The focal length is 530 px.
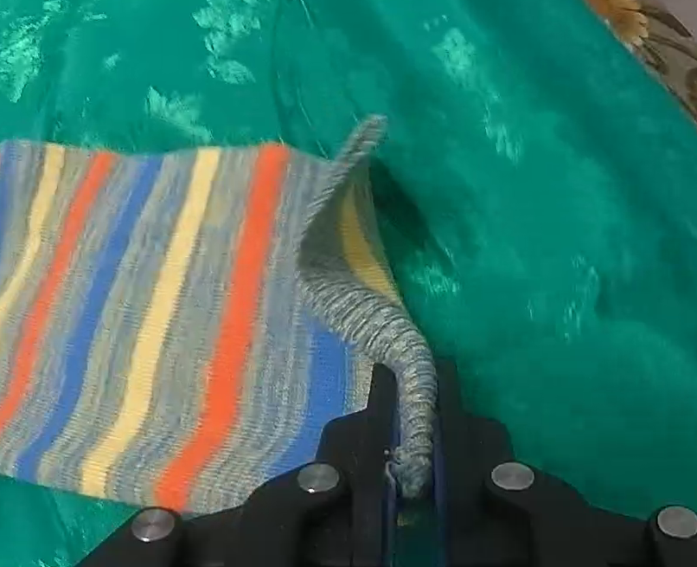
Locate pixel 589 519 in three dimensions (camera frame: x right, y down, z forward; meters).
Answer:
(0.034, 0.036, 0.067)

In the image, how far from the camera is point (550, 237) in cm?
15.4

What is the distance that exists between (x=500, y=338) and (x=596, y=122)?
0.339 feet

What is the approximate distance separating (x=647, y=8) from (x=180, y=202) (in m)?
1.179

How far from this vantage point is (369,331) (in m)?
0.139

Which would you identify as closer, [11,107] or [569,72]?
[569,72]

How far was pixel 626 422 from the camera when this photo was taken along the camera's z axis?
124 mm

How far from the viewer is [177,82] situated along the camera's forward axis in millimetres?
218

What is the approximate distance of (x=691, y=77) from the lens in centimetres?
81.9

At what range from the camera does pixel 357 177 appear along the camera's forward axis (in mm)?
163

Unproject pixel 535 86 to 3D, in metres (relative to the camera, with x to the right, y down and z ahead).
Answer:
(0.071, -0.075, 0.187)

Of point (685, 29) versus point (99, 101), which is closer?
point (99, 101)

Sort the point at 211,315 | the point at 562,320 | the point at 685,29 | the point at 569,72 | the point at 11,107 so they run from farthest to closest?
the point at 685,29 > the point at 11,107 > the point at 569,72 > the point at 211,315 > the point at 562,320

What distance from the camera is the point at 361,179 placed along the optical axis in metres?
0.164

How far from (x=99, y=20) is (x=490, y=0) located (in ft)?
0.738

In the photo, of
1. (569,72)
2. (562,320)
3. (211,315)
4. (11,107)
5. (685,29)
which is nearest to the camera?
(562,320)

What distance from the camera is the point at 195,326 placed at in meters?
0.167

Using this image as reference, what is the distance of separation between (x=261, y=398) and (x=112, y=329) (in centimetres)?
6.4

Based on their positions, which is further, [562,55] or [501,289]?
[562,55]

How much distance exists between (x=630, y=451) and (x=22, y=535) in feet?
0.653

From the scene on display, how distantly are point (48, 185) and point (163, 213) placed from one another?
76 millimetres

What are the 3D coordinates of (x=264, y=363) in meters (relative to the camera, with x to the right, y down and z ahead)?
(-0.025, 0.024, 0.155)

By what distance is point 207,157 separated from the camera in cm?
19.2
